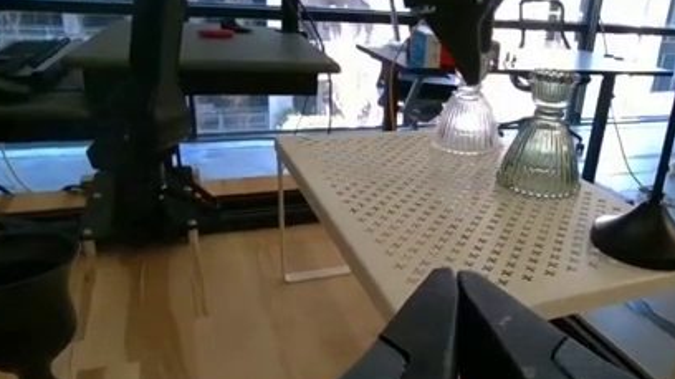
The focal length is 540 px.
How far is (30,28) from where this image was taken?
318.7 centimetres

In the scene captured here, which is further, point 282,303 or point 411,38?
point 411,38

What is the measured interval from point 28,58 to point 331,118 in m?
2.82

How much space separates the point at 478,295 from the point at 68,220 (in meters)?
0.66

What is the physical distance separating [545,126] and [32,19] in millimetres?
3423

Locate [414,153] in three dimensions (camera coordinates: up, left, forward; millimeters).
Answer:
(34, -73, 494)

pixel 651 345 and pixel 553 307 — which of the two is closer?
pixel 553 307

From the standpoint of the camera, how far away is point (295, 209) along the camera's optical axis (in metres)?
0.71

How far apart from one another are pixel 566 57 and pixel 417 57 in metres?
1.02

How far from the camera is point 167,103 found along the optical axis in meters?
0.62

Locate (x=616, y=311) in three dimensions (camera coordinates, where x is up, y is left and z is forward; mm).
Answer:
(-474, -1076, 1936)

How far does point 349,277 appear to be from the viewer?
1.924 ft

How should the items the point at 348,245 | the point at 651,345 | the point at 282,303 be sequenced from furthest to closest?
1. the point at 651,345
2. the point at 282,303
3. the point at 348,245

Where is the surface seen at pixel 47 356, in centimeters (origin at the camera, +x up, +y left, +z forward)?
(-4.4, 7.5, 15.1)

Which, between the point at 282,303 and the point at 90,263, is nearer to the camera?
the point at 282,303

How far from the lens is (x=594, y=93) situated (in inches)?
138.96

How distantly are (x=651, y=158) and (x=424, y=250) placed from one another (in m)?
3.96

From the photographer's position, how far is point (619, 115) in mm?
4217

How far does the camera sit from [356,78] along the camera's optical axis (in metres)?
3.77

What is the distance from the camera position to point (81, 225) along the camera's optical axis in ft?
2.09

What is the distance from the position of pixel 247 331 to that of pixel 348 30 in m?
3.38

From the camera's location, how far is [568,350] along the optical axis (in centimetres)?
6.6

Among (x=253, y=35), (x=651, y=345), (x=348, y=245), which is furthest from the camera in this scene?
(x=651, y=345)
